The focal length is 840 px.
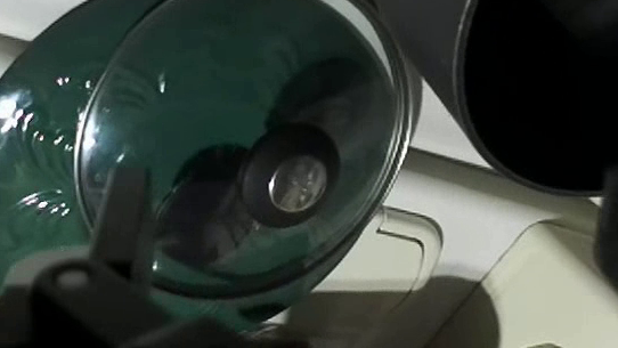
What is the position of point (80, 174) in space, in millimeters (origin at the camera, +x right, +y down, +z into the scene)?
(-113, 0, 407)

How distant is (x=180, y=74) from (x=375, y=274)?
220mm

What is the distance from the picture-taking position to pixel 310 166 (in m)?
0.40

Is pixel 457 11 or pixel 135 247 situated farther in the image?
pixel 457 11

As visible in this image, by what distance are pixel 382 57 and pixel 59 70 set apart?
0.17 metres

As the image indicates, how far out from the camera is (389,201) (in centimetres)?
53.6

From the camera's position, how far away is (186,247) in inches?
16.93

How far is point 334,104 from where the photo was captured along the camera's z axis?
1.463 ft

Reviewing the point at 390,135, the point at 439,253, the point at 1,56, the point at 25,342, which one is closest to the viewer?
the point at 25,342

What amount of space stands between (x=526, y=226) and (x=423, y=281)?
0.08 metres

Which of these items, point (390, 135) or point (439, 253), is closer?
point (390, 135)

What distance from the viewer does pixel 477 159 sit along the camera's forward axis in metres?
0.54

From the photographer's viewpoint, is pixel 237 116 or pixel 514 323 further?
pixel 514 323

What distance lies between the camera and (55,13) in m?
0.38

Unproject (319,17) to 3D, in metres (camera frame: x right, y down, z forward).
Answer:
(0.005, -0.079, 0.419)

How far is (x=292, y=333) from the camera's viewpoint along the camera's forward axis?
22.55 inches

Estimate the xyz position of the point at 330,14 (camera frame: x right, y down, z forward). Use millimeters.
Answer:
(10, -81, 421)

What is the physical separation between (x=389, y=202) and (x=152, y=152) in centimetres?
17.8

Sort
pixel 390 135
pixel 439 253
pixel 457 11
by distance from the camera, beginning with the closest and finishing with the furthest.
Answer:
pixel 457 11
pixel 390 135
pixel 439 253

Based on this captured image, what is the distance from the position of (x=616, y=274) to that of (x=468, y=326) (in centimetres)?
47.0

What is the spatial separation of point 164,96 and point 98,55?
38 mm

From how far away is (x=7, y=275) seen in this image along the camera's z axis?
1.432 ft

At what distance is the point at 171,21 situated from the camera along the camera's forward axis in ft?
1.27
